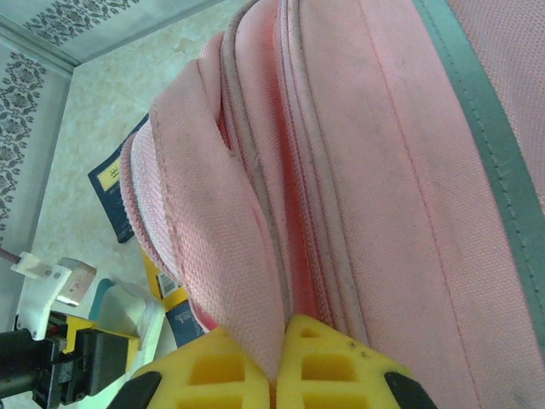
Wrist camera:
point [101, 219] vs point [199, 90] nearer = Point [199, 90]
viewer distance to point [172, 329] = 41.1 centimeters
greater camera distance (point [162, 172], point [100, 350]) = Point [100, 350]
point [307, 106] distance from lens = 11.1 centimeters
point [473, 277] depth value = 11.1 centimeters
